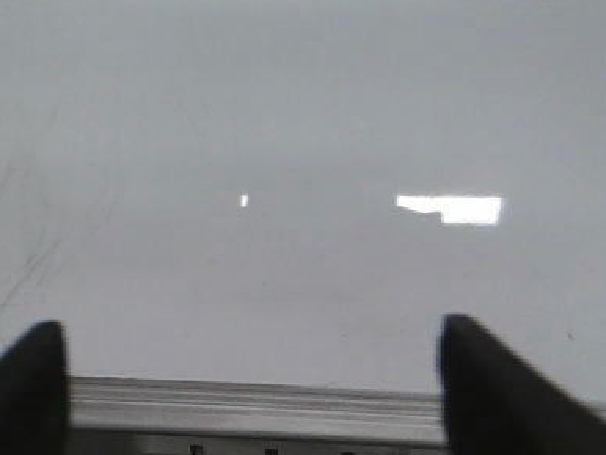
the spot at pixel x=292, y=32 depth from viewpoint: 277 mm
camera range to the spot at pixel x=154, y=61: 281 mm
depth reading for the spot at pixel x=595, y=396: 292 mm
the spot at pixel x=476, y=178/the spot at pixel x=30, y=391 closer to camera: the spot at pixel x=30, y=391
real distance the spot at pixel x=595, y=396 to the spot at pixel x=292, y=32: 171 mm
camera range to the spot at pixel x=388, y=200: 285 mm
